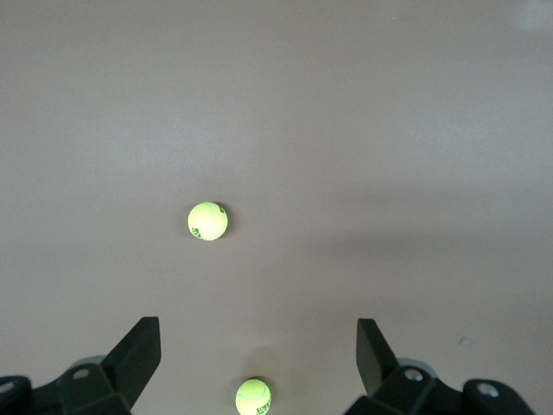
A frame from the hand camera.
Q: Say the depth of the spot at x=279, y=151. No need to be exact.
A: 61 cm.
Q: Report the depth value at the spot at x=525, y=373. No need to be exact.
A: 67 cm.
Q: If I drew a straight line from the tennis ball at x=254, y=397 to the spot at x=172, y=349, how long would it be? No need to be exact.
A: 19 cm.
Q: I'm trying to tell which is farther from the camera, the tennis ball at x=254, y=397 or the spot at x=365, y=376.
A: The tennis ball at x=254, y=397.
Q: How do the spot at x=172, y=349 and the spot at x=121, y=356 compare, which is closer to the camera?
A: The spot at x=121, y=356.
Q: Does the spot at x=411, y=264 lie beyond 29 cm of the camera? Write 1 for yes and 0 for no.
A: 1
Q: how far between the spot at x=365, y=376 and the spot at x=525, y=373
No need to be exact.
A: 75 cm.
